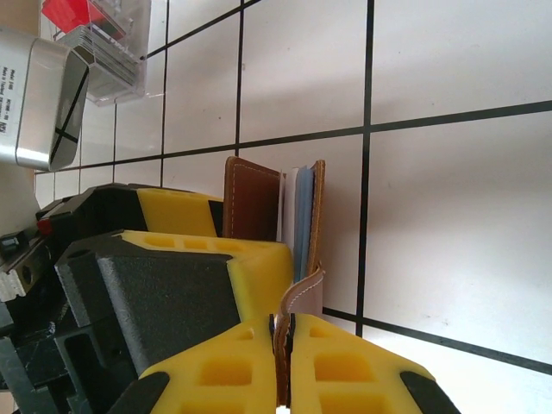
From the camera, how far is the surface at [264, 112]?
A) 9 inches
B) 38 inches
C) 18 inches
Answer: A
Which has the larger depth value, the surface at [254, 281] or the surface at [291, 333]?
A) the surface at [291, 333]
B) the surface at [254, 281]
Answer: B
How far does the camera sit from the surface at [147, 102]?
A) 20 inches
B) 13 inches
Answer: B
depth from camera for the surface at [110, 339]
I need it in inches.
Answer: 4 inches
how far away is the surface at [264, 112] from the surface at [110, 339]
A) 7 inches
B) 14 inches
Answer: A
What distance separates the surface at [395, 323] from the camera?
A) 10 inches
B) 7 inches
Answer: B
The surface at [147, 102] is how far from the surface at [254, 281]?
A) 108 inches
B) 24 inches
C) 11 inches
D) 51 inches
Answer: C
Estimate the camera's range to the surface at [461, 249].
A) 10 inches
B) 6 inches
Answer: B
